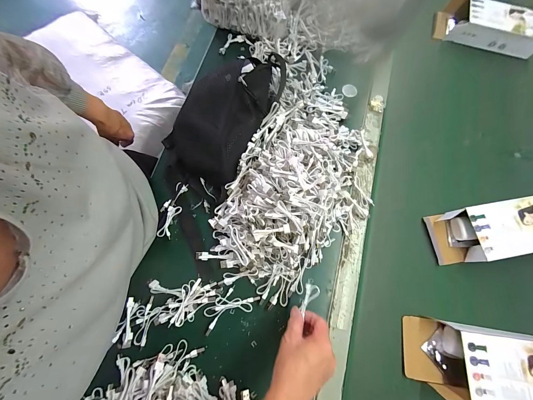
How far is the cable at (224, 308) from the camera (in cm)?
41.5
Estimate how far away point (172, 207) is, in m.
0.455
